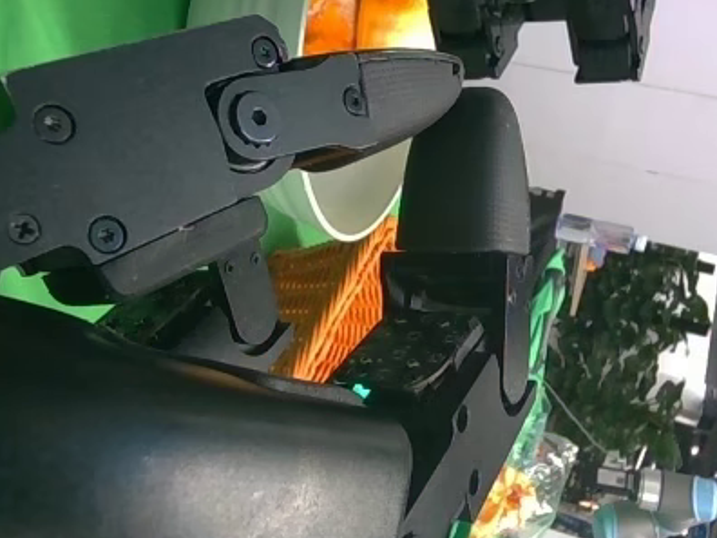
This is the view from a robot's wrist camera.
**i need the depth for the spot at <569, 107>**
The camera depth at the spot at <569, 107> is 270.4 centimeters.

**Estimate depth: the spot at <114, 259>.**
The depth of the spot at <114, 259> is 8.3 centimeters.

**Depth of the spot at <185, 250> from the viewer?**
The distance between the lens and the spot at <185, 250> is 9.1 centimeters.

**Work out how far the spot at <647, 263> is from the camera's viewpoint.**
Measured from the camera, the spot at <647, 263> is 444.6 centimeters away.

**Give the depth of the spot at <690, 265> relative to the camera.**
The distance between the lens and the spot at <690, 265> is 456.2 centimeters.

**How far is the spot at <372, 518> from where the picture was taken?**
The distance from the camera to the spot at <372, 518> is 7.5 centimeters.

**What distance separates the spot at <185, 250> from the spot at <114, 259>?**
The straight-line distance between the spot at <185, 250> and the spot at <114, 259> is 1.0 centimeters.

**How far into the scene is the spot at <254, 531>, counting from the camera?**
The range from the camera to the spot at <254, 531> is 6.5 centimeters.

